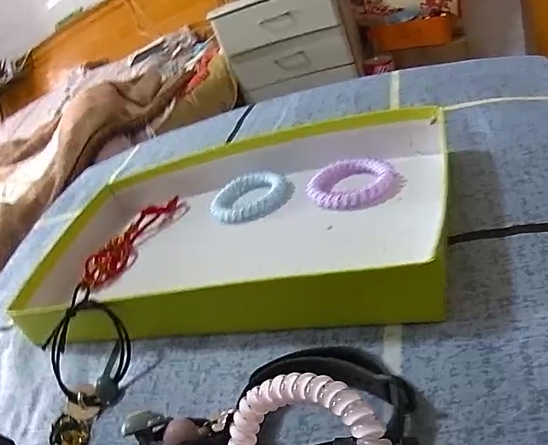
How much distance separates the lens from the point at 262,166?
0.330m

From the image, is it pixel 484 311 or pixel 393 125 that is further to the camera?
pixel 393 125

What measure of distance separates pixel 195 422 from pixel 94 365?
0.099 metres

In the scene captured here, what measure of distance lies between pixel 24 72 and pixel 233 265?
238.6 cm

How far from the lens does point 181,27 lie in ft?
5.781

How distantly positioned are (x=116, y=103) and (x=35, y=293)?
0.962m

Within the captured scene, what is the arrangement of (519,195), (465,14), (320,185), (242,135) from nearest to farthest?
(519,195) < (320,185) < (242,135) < (465,14)

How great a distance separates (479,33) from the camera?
62.58 inches

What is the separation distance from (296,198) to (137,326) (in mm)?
124

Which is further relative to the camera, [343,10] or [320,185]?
[343,10]

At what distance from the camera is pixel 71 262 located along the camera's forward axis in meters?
0.336

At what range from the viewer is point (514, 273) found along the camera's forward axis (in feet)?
0.582

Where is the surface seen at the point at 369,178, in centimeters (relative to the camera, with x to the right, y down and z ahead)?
(5.8, -2.8, 28.0)

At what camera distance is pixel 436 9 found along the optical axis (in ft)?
4.770

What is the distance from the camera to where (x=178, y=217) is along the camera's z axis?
1.114 feet

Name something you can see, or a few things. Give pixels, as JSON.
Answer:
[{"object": "pale pink spiral hair tie", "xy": [300, 405]}, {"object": "black band", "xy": [345, 360]}]

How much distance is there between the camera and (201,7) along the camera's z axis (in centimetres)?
170.1

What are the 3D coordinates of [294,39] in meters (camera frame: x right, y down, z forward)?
(0.039, -0.577, 1.354)
